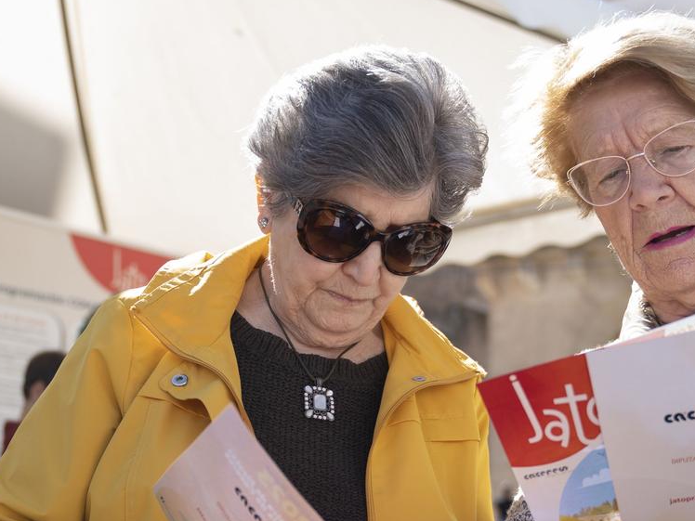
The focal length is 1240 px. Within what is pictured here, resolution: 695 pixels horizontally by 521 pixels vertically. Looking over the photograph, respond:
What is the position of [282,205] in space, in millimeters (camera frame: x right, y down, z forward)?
(-95, -78, 1830)

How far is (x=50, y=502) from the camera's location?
165cm

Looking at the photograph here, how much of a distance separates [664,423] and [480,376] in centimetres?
82

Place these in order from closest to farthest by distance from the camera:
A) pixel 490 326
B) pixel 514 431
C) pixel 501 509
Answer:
pixel 514 431
pixel 501 509
pixel 490 326

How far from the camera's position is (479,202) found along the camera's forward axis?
6329 millimetres

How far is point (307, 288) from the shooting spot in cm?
180

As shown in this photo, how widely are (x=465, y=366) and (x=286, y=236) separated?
345 mm

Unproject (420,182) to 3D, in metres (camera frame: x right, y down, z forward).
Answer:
(0.10, -0.11, 1.78)

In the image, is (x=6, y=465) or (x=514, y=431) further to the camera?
(x=6, y=465)

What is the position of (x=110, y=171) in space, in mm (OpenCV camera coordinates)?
(-1454, -537, 7676)

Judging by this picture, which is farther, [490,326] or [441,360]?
[490,326]

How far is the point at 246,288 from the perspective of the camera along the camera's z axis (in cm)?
193

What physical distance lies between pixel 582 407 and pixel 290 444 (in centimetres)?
57

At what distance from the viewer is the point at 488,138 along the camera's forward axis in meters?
1.93

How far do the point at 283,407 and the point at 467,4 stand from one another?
3785 millimetres

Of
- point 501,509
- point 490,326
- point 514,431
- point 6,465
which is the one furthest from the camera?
point 490,326

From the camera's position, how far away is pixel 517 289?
68.6 feet

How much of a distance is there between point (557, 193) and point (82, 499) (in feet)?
2.90

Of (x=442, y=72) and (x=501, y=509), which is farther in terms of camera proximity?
(x=501, y=509)

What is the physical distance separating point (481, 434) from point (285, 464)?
1.10 ft

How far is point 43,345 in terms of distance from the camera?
762 cm

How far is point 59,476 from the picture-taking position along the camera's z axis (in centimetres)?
167

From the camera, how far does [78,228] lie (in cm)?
783
